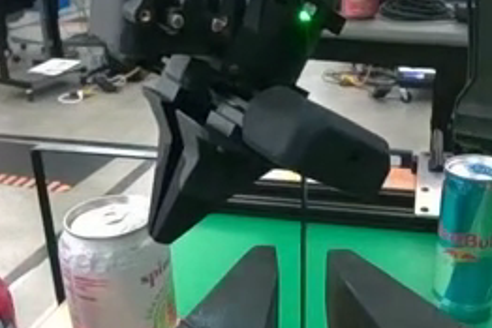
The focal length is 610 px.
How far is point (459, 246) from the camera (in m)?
0.496
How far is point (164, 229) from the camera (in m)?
0.315
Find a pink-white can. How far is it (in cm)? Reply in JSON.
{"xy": [117, 274], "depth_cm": 36.8}
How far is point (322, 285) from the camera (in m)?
0.574
